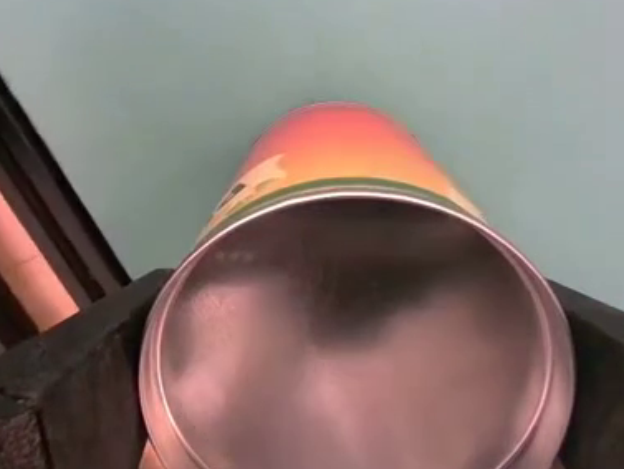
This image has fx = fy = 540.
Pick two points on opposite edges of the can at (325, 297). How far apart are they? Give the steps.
Physical size ≈ 6.0 cm
Endpoints: (158, 297), (555, 297)
Size in the image = 555 − 158 = 397 px
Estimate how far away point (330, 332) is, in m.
0.096
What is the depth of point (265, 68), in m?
0.187
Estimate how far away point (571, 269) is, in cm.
20.5
